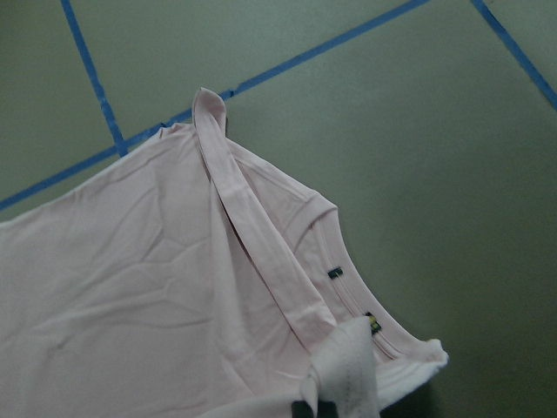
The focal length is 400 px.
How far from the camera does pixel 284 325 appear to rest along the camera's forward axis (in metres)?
0.344

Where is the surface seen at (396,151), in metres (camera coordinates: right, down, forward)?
(0.109, -0.053, 0.376)

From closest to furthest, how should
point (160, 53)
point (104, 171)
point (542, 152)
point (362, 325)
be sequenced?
1. point (362, 325)
2. point (542, 152)
3. point (104, 171)
4. point (160, 53)

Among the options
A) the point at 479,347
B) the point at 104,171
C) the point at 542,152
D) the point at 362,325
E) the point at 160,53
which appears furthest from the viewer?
the point at 160,53

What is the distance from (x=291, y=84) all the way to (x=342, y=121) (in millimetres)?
66

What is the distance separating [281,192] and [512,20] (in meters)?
0.287

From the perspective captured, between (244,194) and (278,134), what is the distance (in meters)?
0.070

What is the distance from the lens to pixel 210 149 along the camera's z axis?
1.288 feet

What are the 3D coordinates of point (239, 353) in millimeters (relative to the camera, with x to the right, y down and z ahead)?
(-34, 125, 343)

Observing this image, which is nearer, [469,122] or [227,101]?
[469,122]

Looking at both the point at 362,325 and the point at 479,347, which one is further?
the point at 479,347

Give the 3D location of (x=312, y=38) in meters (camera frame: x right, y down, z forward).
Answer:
(0.035, -0.176, 0.420)

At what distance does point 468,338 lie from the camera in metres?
0.325

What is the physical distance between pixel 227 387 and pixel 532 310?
257 millimetres

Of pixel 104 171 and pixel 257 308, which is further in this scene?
pixel 104 171

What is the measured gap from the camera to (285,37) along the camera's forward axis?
425mm

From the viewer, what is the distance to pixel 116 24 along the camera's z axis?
1.502ft

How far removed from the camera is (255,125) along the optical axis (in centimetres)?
40.0

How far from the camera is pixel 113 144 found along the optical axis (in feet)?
1.358

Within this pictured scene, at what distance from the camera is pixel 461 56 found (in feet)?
1.292

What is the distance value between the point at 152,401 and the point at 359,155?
28.4cm

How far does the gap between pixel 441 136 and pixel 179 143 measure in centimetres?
25.2

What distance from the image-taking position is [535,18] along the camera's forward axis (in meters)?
0.395
